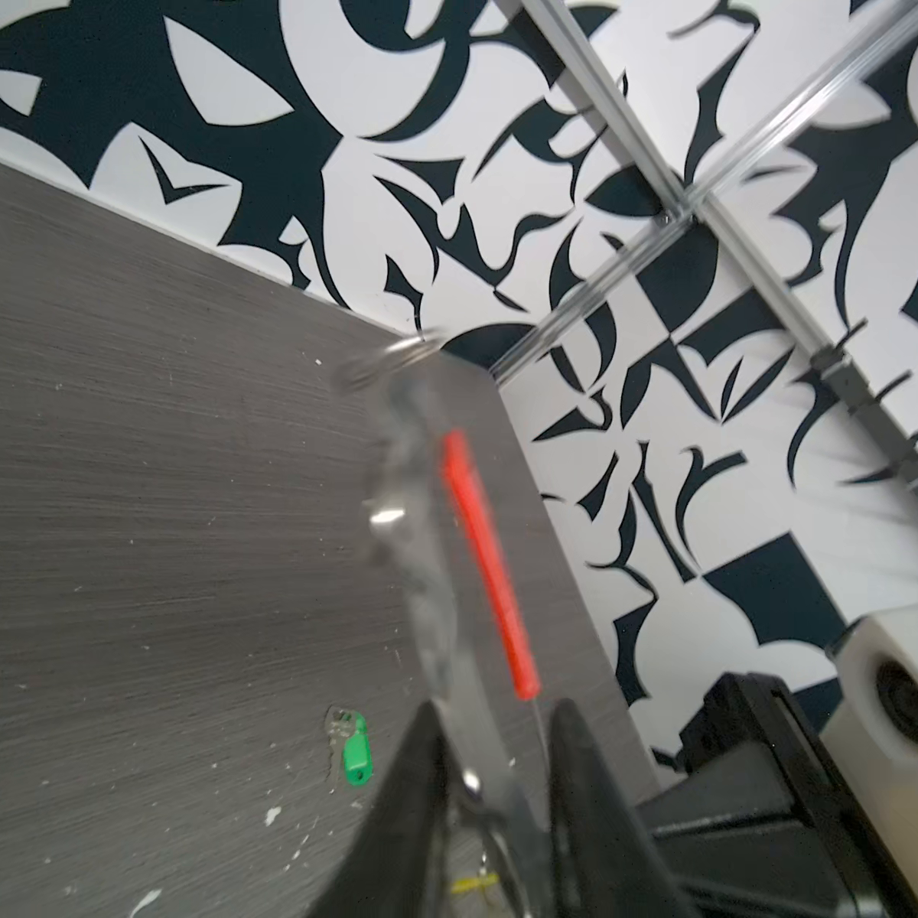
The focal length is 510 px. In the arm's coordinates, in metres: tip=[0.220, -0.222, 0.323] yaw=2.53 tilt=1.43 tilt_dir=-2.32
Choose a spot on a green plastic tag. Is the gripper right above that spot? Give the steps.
Green plastic tag: at (354, 750)
Going straight down, the gripper lands: below the picture
Error right in the picture: about 0.159 m
Error up in the picture: about 0.134 m
Picture right, in the arm's axes = (cos(yaw), sin(yaw)) = (cos(2.53), sin(2.53)) = (-0.819, 0.574)
Picture up, in the arm's axes = (-sin(yaw), cos(yaw)) = (-0.574, -0.819)
Move = error right * picture right + error up * picture up = 0.159 * (-0.819, 0.574) + 0.134 * (-0.574, -0.819) = (-0.207, -0.018) m
Target = tip + move = (0.220, -0.222) + (-0.207, -0.018) = (0.013, -0.240) m
Length of the move = sqrt((-0.207)^2 + (-0.018)^2) = 0.208 m
Lined up (within 0.02 m)? 0.208 >= 0.02, so no
